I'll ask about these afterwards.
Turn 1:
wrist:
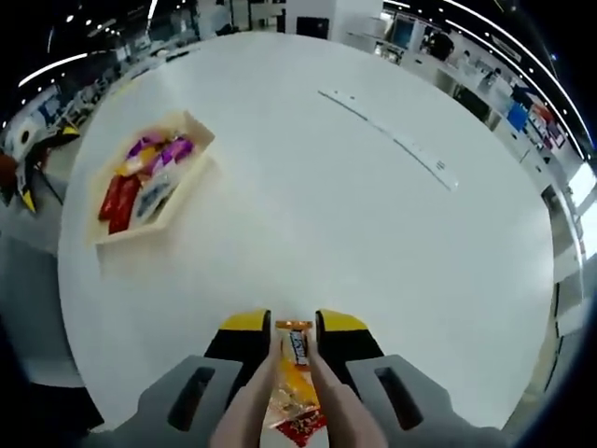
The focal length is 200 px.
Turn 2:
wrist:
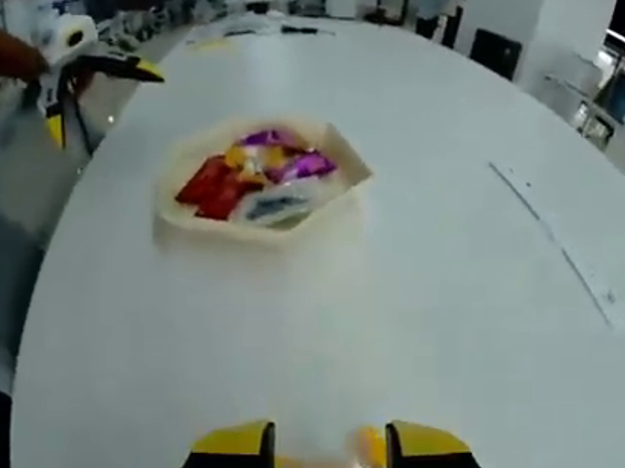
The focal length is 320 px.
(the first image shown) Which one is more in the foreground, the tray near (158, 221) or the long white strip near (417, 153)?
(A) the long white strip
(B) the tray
(B)

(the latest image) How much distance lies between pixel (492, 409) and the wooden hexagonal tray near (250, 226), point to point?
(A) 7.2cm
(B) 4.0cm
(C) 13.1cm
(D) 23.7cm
(D)

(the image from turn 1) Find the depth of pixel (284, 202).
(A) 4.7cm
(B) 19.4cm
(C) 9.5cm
(B)

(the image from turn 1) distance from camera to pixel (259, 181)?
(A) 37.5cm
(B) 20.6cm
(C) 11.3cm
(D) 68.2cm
(B)

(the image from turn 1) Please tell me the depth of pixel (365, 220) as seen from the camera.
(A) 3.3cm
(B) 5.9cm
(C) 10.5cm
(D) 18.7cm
(D)

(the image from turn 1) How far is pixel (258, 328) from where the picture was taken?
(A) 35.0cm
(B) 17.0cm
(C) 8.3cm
(C)

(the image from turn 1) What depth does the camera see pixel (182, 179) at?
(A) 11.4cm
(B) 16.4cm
(B)

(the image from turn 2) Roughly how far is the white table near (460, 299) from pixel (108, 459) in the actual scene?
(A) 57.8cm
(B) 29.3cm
(B)

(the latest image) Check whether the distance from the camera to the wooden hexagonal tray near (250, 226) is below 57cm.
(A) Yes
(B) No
(A)

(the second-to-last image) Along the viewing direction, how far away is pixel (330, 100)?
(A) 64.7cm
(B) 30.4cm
(B)

